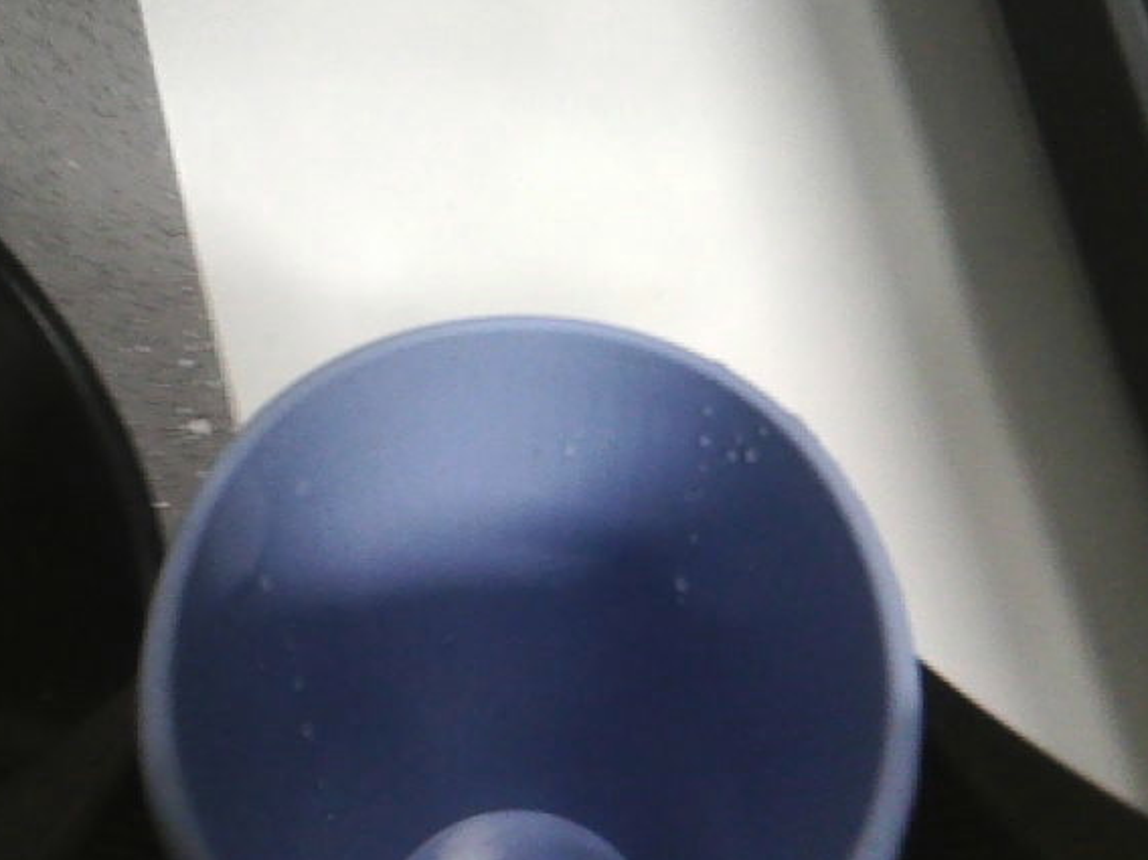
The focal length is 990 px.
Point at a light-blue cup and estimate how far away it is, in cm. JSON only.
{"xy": [529, 650], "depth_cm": 15.5}
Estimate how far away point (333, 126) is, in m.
0.37
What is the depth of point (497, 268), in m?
0.34
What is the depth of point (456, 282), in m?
0.35
